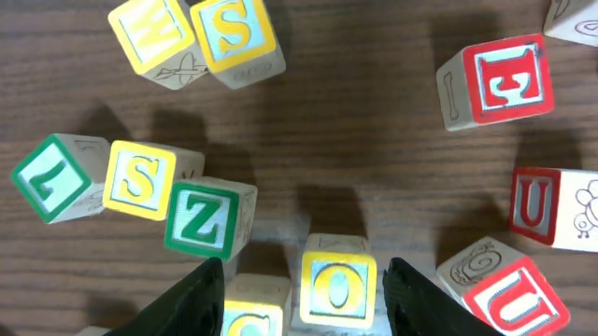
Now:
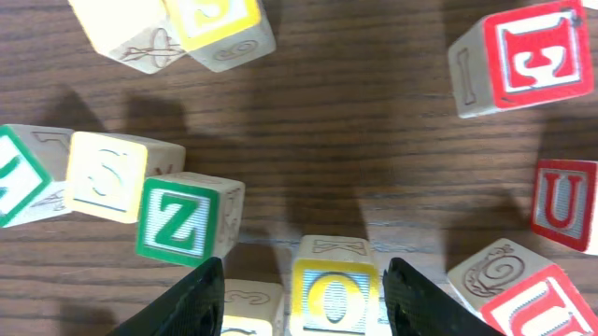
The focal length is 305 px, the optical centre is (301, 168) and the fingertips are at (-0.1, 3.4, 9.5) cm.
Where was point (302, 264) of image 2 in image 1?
[310, 256]
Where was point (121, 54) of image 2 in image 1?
[154, 74]
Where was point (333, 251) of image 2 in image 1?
[337, 246]
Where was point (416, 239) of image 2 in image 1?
[410, 237]
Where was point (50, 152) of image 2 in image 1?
[88, 158]
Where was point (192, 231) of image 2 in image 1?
[215, 226]
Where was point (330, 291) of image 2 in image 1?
[334, 280]
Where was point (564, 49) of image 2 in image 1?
[530, 75]
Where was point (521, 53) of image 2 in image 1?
[495, 78]
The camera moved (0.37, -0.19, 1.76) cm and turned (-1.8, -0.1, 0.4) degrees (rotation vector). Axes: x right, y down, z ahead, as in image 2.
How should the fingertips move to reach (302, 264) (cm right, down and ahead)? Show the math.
Same point in image 1: (310, 256)
Lens distortion: small
Corrected for the turn = (310, 256) rotated by (1.8, 0.1, -0.4) degrees = (311, 246)
Shift in y = 246 − 264 = -18 px
Pixels from centre = 246 − 168 = 78 px
Depth = (focal length × move down − pixels from centre × move ahead) ÷ shift = (305 × (-0.19) − 78 × 1.76) ÷ (-18) = (-57.95 − 137.28) ÷ (-18) = -195.23 ÷ (-18) = 10.8 cm
Right of the camera = (x − centre x) × depth ÷ focal length = (302 − 301) × 10.8 ÷ 305 = 0.0 cm
Down from the camera = (y − centre y) × depth ÷ focal length = (264 − 168) × 10.8 ÷ 305 = 3.4 cm
From the fingertips = (right, down, depth) − fingertips = (0.0, 3.4, 10.8) − (-0.1, 3.4, 9.5) = (0.1, 0.0, 1.3) cm
Between the fingers? maybe
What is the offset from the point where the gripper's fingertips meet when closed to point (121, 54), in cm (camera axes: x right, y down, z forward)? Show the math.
Same point in image 1: (154, 74)
Lens distortion: small
Corrected for the turn = (154, 74) rotated by (1.8, 0.1, -0.4) degrees = (152, 65)
Shift in x = 152 − 121 = 31 px
Pixels from centre = 152 − 301 = -149 px
Depth = (focal length × move right − pixels from centre × move ahead) ÷ shift = (305 × 0.37 − (-149) × 1.76) ÷ 31 = (112.85 − (-262.24)) ÷ 31 = 375.09 ÷ 31 = 12.1 cm
Right of the camera ≈ -7.3 cm
Down from the camera ≈ -4.6 cm
From the fingertips = (right, down, depth) − fingertips = (-7.3, -4.6, 12.1) − (-0.1, 3.4, 9.5) = (-7.2, -8.0, 2.6) cm
Between the fingers? no
